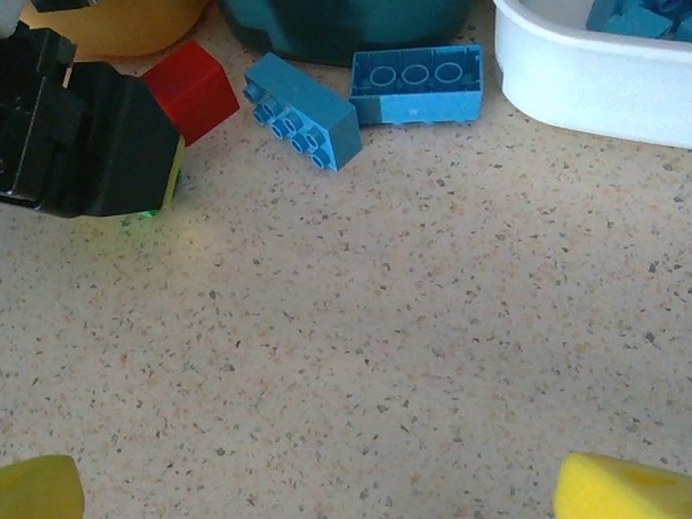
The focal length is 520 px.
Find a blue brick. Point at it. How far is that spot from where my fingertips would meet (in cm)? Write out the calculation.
Where the fingertips would meet: at (316, 481), depth ≈ 9.3 cm
Blue brick: at (304, 112), depth ≈ 24.7 cm
Forward = object depth − fingertip depth = 24.7 − 9.3 = 15.4 cm
Right of the fingertips ≈ -0.3 cm
Down from the fingertips ≈ -11.9 cm
Distance = √(forward² + right² + down²) = √(15.4² + (-0.3)² + (-11.9)²) = 19.5 cm
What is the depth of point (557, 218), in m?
0.233
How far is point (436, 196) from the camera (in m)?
0.250
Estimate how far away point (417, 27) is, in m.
0.252
